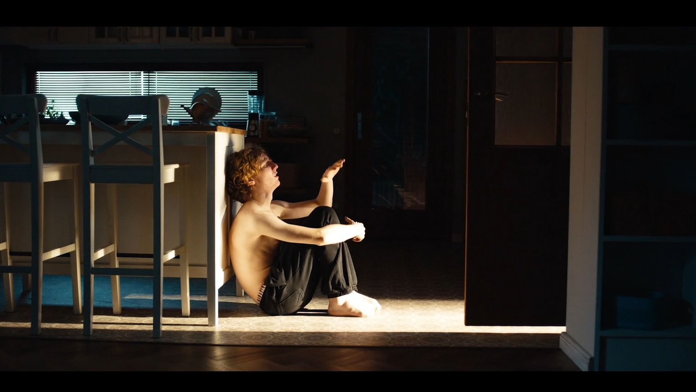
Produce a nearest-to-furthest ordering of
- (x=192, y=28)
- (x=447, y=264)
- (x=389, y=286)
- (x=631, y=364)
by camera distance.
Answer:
(x=631, y=364), (x=389, y=286), (x=447, y=264), (x=192, y=28)

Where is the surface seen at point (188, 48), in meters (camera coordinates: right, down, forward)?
(-1.46, -1.35, 5.76)

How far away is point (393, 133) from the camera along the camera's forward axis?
5826 millimetres

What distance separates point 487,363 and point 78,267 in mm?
2014

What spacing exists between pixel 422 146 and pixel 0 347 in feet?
13.3

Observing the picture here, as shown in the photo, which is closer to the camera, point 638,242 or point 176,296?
point 638,242

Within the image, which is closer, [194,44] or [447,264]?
[447,264]

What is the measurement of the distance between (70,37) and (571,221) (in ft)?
15.9

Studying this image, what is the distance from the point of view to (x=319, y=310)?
3.19 meters

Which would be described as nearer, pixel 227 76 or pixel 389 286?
pixel 389 286

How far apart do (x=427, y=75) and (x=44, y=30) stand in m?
3.44

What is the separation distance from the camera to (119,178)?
267 centimetres

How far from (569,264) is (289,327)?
49.2 inches

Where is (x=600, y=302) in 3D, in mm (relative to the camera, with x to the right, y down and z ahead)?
(891, 374, 2204)

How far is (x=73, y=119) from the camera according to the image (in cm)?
320

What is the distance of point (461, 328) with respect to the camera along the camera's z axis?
2867mm

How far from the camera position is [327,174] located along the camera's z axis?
3.29 metres

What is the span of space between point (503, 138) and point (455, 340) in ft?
3.08

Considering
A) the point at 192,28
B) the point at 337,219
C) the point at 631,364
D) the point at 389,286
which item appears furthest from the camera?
the point at 192,28

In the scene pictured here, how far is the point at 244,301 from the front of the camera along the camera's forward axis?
3431 mm

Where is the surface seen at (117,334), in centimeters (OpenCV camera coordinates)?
(-100, 60, 271)

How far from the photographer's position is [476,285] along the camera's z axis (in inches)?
113

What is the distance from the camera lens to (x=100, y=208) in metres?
3.26
